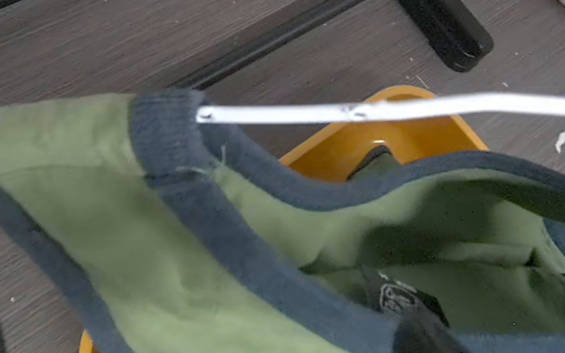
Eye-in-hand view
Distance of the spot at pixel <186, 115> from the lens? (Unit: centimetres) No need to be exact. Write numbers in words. Eleven centimetres
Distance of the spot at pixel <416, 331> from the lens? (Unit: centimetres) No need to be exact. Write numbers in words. Ten centimetres
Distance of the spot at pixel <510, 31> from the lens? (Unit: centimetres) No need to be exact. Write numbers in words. Fifty-nine centimetres
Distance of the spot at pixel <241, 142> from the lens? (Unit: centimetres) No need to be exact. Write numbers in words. Fourteen centimetres
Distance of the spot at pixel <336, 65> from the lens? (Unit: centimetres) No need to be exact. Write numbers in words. Fifty-one centimetres
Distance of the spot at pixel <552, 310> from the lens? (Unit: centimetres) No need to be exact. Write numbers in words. Thirty-three centimetres
